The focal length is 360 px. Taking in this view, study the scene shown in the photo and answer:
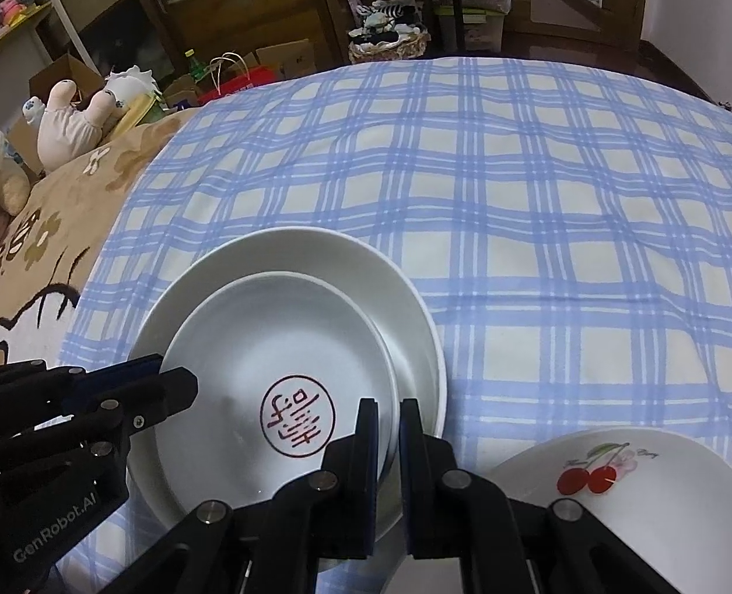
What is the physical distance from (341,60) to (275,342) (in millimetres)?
1361

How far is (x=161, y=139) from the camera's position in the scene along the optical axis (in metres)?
0.411

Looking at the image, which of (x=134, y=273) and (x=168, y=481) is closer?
(x=168, y=481)

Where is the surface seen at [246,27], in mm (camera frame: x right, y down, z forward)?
(-484, -1066, 1064)

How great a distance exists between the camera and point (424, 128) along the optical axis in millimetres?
271

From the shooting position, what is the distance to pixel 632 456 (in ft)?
0.356

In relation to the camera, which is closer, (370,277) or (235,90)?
(370,277)

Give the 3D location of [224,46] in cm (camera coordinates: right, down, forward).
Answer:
(-59.4, -103.8, 113.5)

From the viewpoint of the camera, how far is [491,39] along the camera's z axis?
1.157 meters

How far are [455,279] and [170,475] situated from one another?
0.179m

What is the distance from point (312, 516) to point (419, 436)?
41mm

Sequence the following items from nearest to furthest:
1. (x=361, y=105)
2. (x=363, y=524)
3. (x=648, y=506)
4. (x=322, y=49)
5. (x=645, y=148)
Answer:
1. (x=363, y=524)
2. (x=648, y=506)
3. (x=645, y=148)
4. (x=361, y=105)
5. (x=322, y=49)

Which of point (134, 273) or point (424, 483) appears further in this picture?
point (134, 273)

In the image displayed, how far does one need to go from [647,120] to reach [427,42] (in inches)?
48.32

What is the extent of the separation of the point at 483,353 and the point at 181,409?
5.72 inches

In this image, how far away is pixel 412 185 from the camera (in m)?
0.238

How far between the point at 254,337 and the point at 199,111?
1.421 ft

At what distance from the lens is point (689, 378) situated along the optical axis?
0.126 metres

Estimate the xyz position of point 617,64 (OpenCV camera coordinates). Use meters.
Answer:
(1.221, -1.193, 1.178)

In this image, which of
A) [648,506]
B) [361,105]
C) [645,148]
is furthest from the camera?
[361,105]

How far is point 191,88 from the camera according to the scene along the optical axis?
908 millimetres

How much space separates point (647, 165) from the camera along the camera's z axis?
0.207 m

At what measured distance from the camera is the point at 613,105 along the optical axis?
25.1cm
